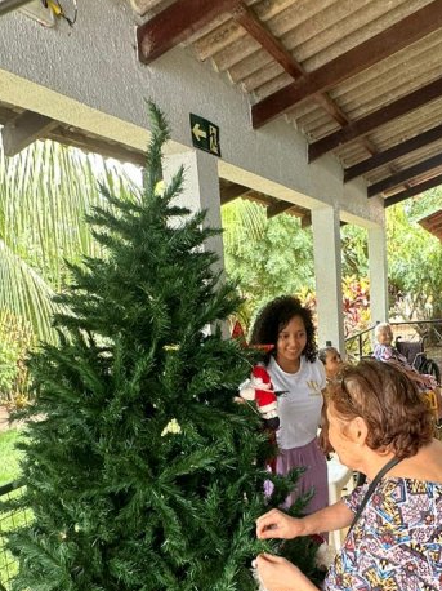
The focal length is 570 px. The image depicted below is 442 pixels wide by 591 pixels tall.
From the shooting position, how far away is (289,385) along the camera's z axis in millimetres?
2705

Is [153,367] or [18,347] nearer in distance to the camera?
[153,367]

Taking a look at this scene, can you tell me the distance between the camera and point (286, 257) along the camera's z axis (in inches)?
470

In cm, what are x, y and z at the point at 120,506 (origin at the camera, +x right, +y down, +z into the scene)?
(-20, 43, 111)

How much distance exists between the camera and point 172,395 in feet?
3.81

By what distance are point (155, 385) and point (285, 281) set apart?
10897 mm

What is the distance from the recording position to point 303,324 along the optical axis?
2823 mm

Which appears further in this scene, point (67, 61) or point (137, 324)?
point (67, 61)

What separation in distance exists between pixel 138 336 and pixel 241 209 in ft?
35.9

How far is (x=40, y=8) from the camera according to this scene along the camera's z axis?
2152 millimetres

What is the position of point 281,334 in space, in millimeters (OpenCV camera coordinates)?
(299, 213, 2766)

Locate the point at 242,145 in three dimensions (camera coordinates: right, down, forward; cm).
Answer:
(15, -89, 376)

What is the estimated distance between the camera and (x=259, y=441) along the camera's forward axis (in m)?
1.21

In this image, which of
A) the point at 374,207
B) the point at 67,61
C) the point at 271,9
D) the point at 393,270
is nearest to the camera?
the point at 67,61

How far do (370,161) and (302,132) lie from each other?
5.12 feet

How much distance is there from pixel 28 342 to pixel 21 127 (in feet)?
11.0

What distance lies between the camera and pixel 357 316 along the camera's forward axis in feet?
44.7

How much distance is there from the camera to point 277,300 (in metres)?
2.88

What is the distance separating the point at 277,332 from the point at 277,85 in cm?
188

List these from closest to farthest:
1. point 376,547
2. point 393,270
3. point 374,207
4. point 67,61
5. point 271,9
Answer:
point 376,547
point 67,61
point 271,9
point 374,207
point 393,270

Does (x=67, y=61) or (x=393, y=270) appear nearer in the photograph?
(x=67, y=61)

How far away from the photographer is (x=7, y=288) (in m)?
4.81

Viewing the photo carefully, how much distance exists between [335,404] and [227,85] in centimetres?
282
